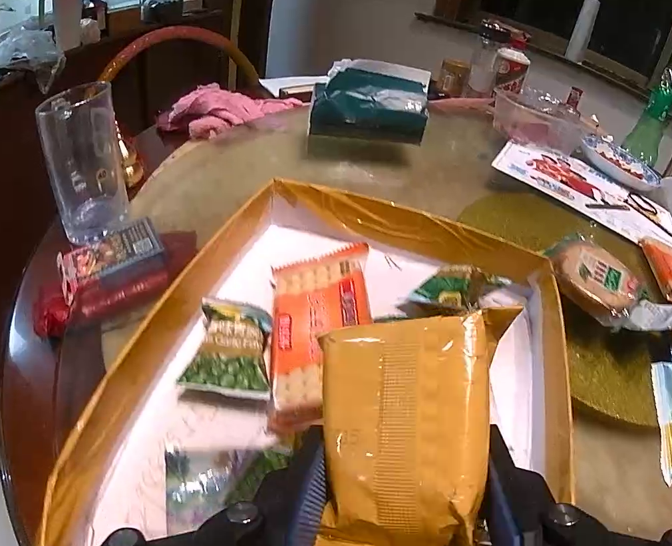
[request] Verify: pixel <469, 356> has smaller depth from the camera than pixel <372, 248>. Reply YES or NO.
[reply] YES.
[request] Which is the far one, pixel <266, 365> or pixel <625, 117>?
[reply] Pixel <625, 117>.
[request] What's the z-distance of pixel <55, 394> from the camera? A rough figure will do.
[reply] 24cm.
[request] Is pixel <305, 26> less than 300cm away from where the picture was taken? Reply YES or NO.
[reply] YES.
